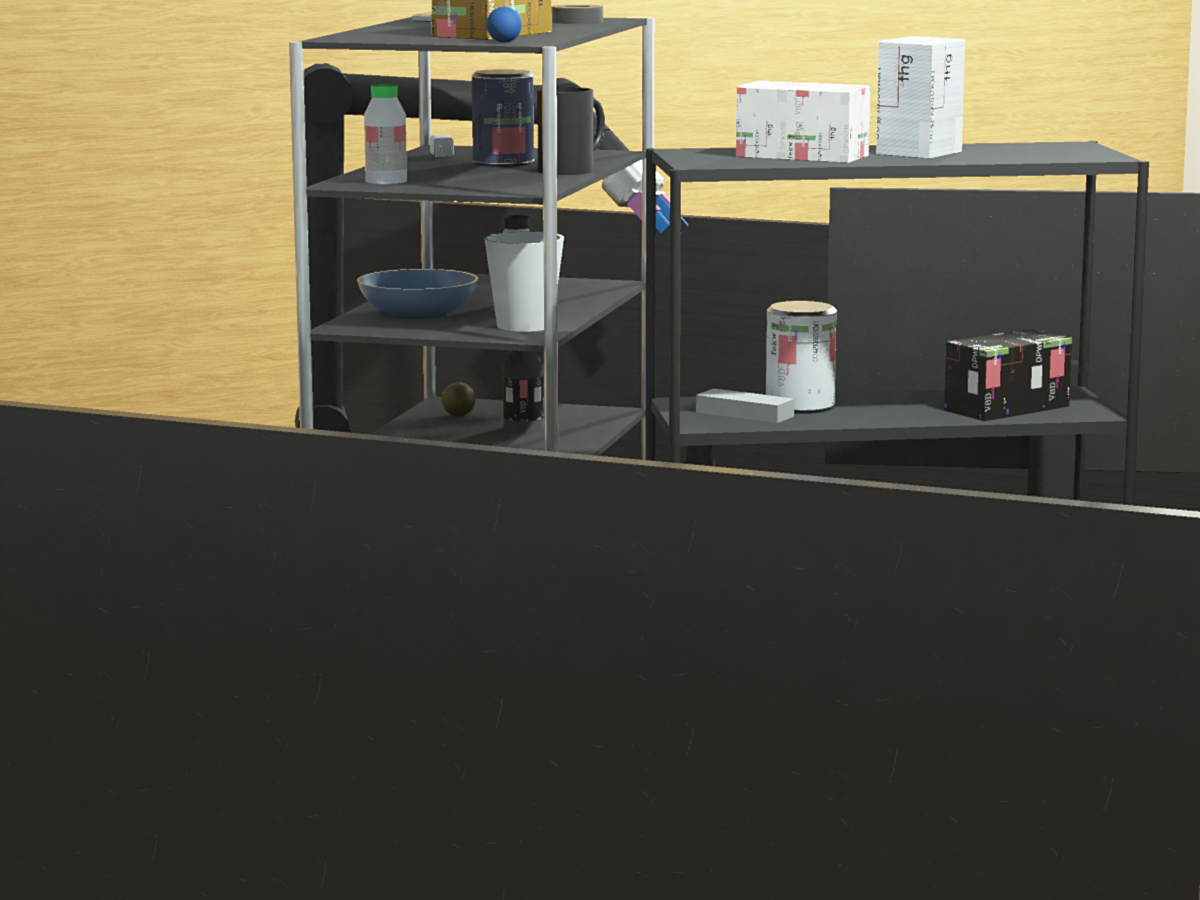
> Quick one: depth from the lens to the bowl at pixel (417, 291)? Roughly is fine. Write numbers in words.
three hundred eight centimetres
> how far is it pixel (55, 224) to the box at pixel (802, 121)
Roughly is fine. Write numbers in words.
three hundred seven centimetres
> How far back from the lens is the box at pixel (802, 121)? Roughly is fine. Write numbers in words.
two hundred seventy-six centimetres
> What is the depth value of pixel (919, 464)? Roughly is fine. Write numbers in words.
three hundred twenty-two centimetres
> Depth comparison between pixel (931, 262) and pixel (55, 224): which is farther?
pixel (55, 224)
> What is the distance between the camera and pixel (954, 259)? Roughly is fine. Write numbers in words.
three hundred sixteen centimetres
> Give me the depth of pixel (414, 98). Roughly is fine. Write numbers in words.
three hundred forty-eight centimetres
